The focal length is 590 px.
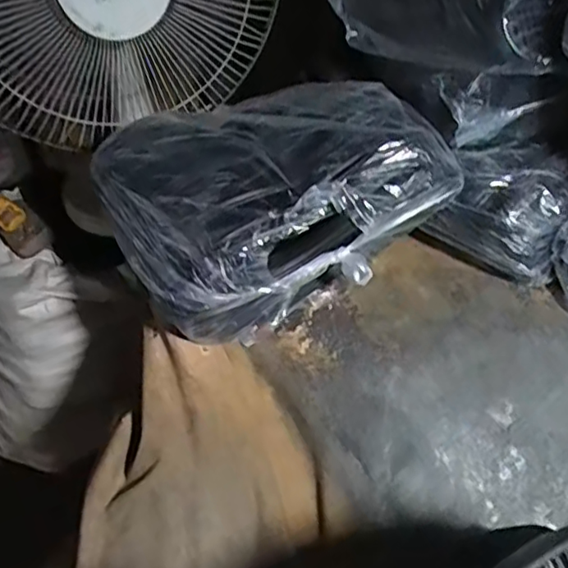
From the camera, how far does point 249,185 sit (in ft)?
1.788

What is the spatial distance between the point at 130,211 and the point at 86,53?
19.5cm

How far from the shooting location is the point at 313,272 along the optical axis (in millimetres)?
499

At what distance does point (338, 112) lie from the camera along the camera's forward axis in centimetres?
54.3

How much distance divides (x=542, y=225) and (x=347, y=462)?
265 millimetres

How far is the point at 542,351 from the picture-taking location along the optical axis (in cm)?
51.8

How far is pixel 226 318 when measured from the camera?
51.2 cm

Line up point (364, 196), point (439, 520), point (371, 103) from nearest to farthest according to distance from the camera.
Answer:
point (439, 520)
point (364, 196)
point (371, 103)

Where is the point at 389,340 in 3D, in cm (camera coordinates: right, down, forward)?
(9.4, 5.0, 53.1)

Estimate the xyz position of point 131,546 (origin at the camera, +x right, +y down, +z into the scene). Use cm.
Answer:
(-11.0, 18.9, 42.8)

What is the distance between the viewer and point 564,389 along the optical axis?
49.0 cm

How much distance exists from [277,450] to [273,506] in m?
0.046

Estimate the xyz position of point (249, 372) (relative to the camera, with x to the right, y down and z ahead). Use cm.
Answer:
(-3.0, 7.8, 52.2)

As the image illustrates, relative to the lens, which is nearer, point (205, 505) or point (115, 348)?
point (205, 505)

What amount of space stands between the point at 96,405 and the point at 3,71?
0.521 metres

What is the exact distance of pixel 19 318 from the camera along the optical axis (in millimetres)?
797

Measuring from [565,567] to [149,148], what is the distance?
47.3 cm

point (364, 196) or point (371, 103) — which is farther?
point (371, 103)

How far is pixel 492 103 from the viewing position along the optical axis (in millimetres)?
514

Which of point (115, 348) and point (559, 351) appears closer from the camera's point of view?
point (559, 351)

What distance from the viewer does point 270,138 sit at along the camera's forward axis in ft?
1.792

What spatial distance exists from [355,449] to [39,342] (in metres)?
0.544

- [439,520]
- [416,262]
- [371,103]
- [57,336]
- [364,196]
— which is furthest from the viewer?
[57,336]
